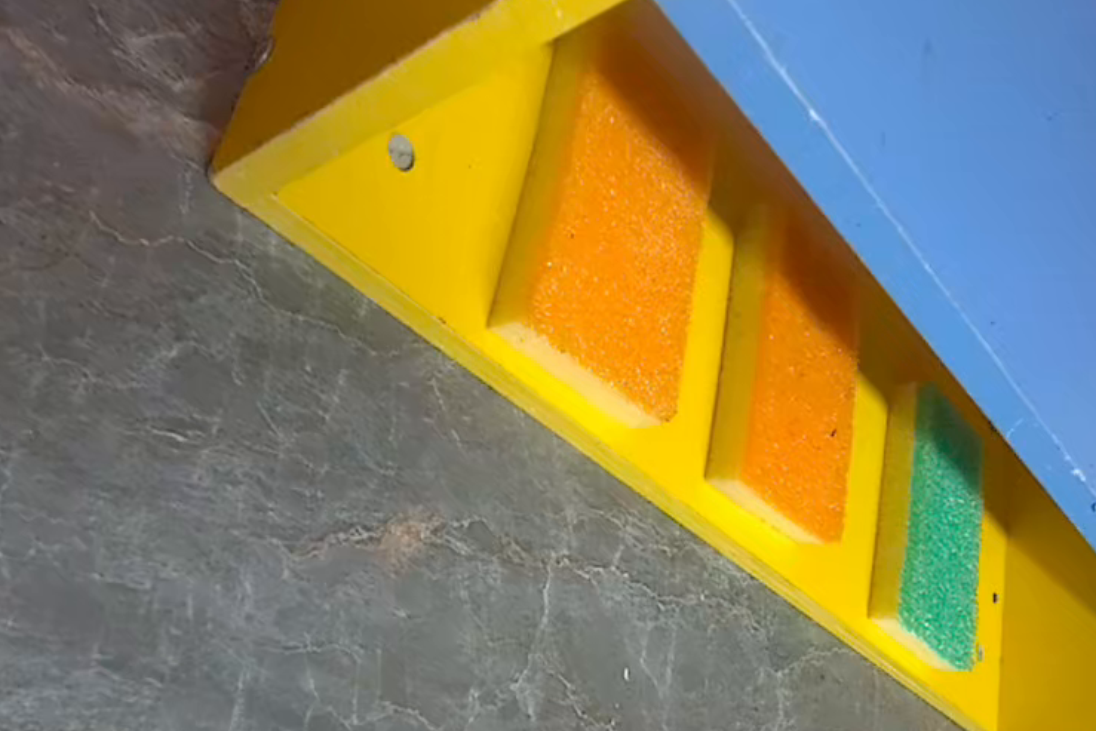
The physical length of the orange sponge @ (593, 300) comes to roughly 0.116 m.
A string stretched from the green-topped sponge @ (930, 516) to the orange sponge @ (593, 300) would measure 0.243 m.
